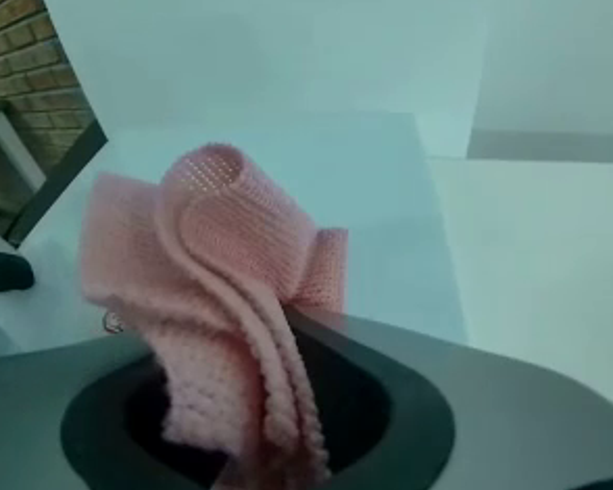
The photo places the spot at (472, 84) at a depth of 19 cm.
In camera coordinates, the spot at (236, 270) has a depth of 10 cm.
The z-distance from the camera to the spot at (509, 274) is 19 cm.
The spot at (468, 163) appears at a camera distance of 24 cm.
